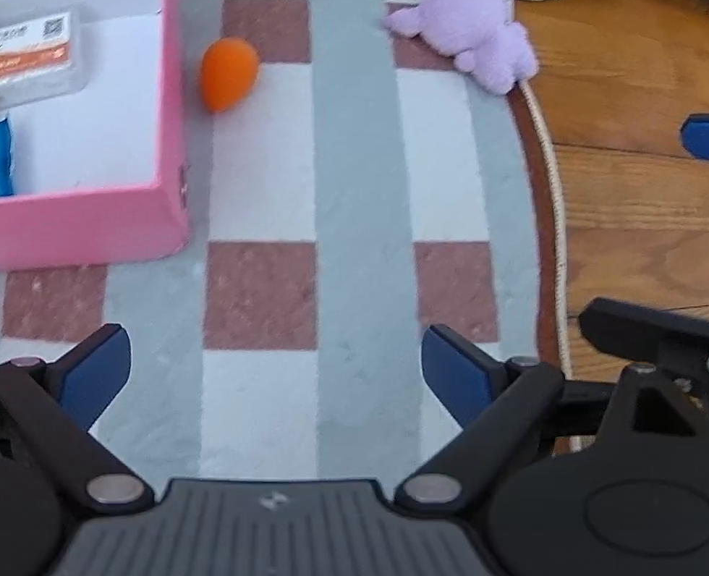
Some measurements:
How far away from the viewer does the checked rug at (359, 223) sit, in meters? 0.352 m.
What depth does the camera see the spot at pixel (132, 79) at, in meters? 0.343 m.
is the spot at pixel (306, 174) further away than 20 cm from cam Yes.
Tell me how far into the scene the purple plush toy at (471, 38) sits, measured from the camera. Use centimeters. 36.8 cm.
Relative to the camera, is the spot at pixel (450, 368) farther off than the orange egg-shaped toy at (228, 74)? No.
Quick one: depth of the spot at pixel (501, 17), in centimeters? 37.4 cm.
